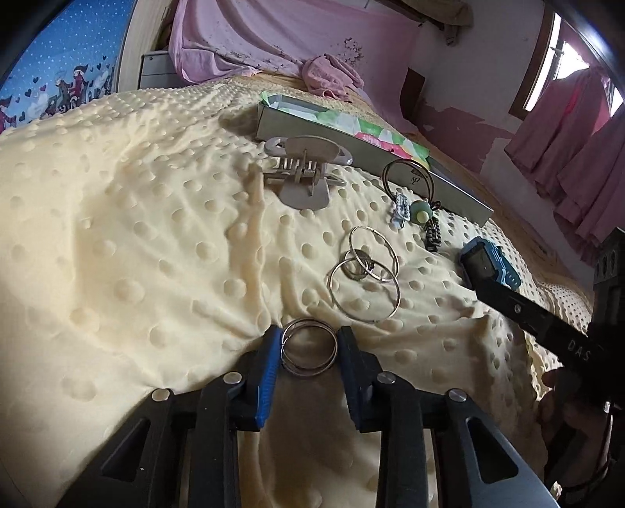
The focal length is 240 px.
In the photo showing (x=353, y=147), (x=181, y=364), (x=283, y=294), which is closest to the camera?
(x=181, y=364)

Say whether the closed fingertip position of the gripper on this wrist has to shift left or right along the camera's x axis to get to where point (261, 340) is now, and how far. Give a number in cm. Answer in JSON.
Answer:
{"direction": "left", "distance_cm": 1.9}

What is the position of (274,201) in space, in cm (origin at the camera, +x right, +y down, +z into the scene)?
(-2.2, -4.5, 14.6)

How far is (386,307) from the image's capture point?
0.132 m

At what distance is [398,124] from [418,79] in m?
0.563

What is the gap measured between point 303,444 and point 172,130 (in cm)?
24.5

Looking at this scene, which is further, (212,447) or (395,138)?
(395,138)

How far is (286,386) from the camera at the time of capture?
0.295 feet

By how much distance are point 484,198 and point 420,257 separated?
3.120 ft

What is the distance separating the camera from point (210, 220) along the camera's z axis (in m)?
0.112

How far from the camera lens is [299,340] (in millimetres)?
107

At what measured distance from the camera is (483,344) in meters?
0.120

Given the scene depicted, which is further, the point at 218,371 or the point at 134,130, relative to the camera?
the point at 134,130

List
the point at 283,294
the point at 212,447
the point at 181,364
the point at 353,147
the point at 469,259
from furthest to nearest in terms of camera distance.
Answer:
the point at 353,147 → the point at 469,259 → the point at 283,294 → the point at 181,364 → the point at 212,447

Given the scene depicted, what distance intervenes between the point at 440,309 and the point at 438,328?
19 mm

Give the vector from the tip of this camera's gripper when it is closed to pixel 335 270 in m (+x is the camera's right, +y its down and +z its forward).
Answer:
(0.016, -0.036, 0.007)

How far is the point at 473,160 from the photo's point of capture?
107.8 cm

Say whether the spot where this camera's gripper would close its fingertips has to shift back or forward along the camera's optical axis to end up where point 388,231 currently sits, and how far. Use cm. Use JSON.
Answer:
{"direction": "forward", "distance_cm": 5.2}

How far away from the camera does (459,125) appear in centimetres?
113.5

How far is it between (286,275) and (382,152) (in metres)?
0.182

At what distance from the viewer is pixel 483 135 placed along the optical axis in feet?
3.174

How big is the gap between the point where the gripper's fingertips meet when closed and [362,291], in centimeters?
4.0

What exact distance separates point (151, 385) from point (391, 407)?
79 mm

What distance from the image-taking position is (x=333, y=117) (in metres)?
0.392

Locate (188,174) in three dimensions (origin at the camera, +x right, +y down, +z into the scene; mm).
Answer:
(-73, -59, 125)

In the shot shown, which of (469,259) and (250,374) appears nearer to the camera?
(250,374)

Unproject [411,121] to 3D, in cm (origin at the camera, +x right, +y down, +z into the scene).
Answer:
(83.0, -121.5, 152.7)
